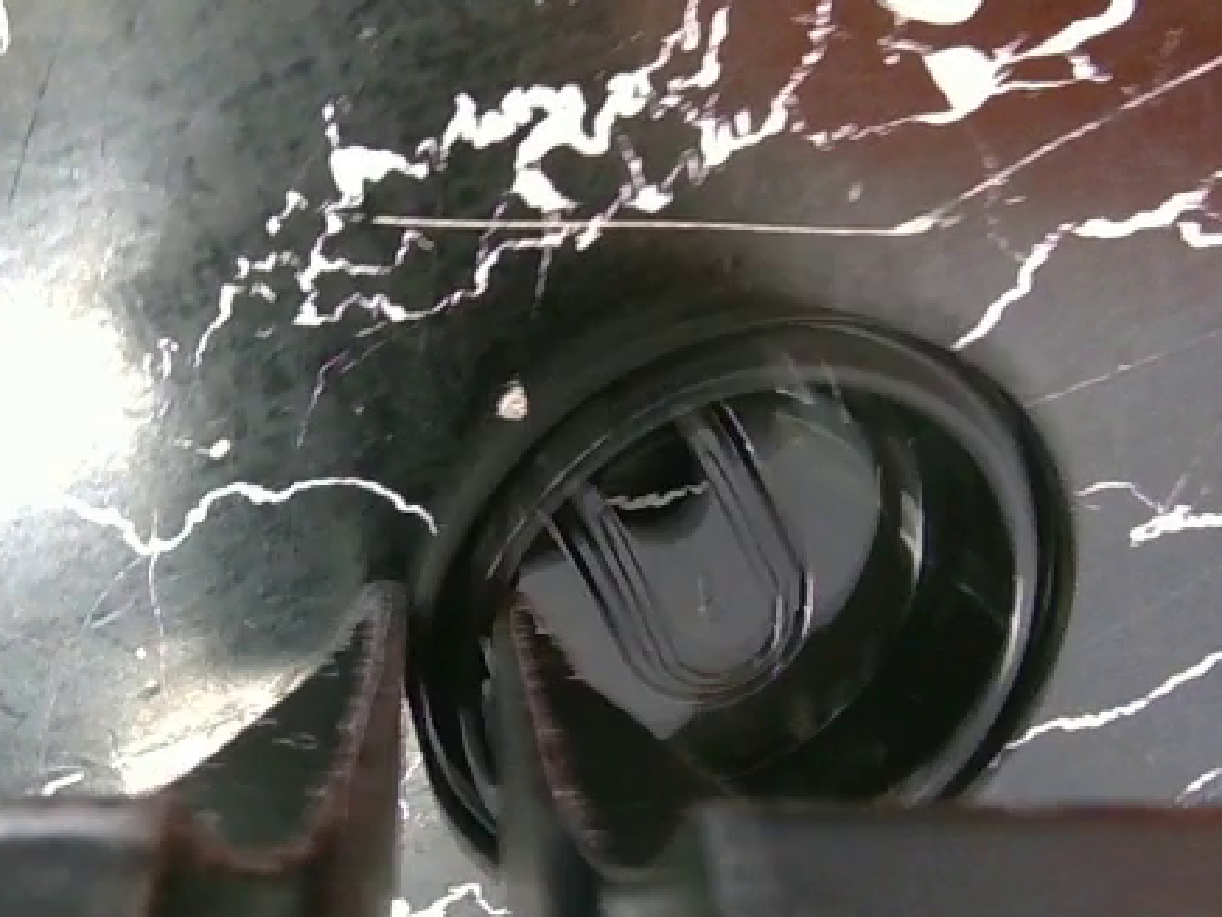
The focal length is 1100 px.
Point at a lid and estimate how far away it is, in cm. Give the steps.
Pixel: (783, 537)
Edges: (418, 609), (1063, 527)
Apparent size = √((1063 - 418)² + (609 - 527)²) = 650 px
Real size ≈ 9.7 cm
Depth = focal length · real size / apparent size = 1100 · 9.7 / 650 = 16.4 cm
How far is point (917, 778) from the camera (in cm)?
16.8
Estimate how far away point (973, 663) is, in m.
0.166
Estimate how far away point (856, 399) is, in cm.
15.2
